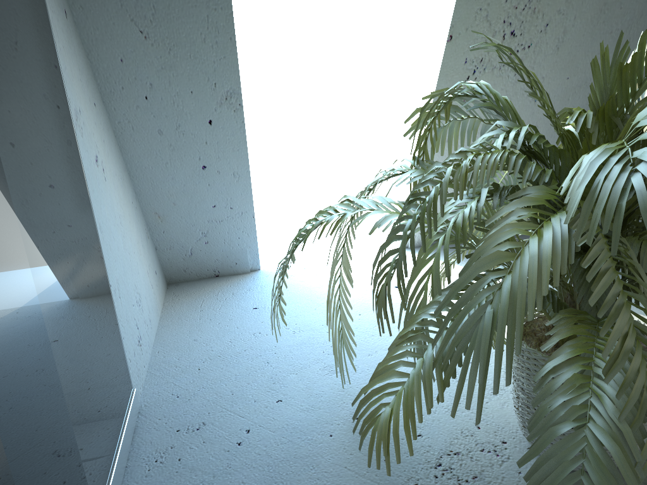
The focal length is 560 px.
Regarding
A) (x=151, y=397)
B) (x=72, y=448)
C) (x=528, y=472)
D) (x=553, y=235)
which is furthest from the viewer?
(x=151, y=397)

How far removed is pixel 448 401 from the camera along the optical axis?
145cm

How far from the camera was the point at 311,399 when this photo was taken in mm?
1521

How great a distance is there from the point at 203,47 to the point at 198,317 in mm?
998

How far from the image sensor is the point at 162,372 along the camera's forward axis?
1744mm

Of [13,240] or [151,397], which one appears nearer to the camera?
[13,240]

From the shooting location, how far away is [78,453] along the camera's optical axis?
1025 millimetres

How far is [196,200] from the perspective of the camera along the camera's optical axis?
2.13m

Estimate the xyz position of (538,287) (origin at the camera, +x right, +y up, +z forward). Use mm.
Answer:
(305, -63, 797)

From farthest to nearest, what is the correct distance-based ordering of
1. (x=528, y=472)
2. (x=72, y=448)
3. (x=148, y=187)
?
1. (x=148, y=187)
2. (x=72, y=448)
3. (x=528, y=472)

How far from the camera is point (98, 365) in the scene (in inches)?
48.7

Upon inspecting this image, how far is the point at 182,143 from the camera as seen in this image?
6.22 feet

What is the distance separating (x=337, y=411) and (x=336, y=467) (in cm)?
21

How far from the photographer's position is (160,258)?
236cm

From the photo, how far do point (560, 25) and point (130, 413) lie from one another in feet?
5.76

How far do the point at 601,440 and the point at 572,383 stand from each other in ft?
0.26

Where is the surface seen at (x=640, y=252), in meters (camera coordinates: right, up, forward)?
(0.52, -0.02, 0.92)

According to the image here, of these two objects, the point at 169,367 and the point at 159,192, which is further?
the point at 159,192

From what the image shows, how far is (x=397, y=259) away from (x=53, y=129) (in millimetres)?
773

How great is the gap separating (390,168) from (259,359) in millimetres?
814

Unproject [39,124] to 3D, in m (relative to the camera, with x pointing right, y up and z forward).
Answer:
(-0.55, 0.23, 1.08)

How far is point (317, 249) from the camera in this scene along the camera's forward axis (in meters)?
2.73

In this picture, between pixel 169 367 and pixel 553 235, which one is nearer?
pixel 553 235
